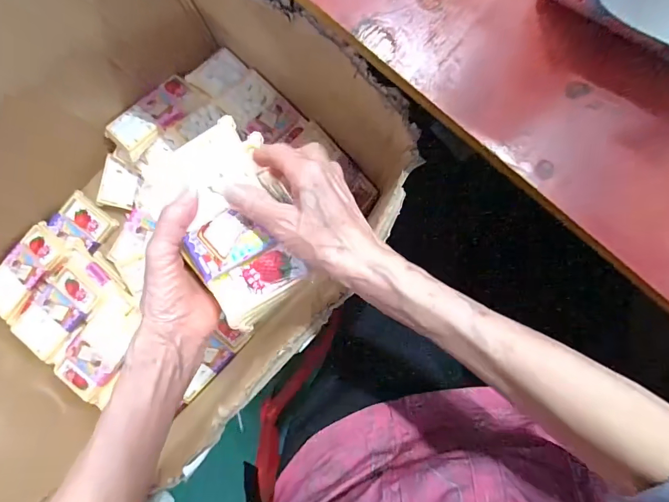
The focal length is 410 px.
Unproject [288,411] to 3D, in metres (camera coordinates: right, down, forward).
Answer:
(-0.084, 0.294, 0.749)

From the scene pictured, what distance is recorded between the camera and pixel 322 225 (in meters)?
0.243

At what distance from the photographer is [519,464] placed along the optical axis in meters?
0.330

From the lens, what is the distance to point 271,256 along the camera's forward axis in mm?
292

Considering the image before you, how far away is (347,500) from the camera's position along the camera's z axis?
0.323 m

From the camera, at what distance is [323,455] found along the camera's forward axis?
14.44 inches

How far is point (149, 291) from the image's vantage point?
0.932 ft

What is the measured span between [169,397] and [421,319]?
0.624ft

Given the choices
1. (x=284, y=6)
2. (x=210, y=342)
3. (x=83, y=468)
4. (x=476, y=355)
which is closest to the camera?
(x=476, y=355)

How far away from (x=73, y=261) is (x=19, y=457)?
0.258m

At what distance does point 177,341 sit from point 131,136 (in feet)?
1.258

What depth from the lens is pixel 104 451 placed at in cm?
26.7

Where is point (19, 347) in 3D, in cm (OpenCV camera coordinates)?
(-44.9, 13.7, 58.2)

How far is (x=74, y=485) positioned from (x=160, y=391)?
7.3cm

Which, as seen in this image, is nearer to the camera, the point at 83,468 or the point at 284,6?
the point at 83,468

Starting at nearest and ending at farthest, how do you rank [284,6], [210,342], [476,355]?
[476,355] → [284,6] → [210,342]

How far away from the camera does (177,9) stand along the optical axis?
0.499 m

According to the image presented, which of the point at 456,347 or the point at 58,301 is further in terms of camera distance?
the point at 58,301

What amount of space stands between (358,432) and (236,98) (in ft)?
1.467

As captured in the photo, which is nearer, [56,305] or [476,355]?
[476,355]

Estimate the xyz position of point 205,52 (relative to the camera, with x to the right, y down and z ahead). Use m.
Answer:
(-0.184, -0.281, 0.580)

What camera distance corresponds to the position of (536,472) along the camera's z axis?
0.321m

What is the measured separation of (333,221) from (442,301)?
78mm
